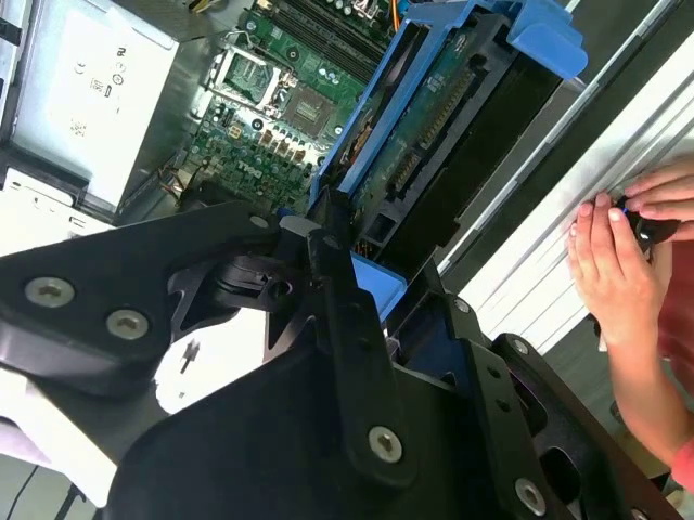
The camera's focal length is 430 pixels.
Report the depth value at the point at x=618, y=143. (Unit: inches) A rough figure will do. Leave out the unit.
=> 18
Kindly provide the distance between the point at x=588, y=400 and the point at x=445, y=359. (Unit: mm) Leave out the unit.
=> 2082
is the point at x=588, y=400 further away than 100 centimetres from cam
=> yes
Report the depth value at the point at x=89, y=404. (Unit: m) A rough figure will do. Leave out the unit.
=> 0.06
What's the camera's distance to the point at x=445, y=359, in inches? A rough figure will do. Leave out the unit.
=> 4
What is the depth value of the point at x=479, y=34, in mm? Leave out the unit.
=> 109
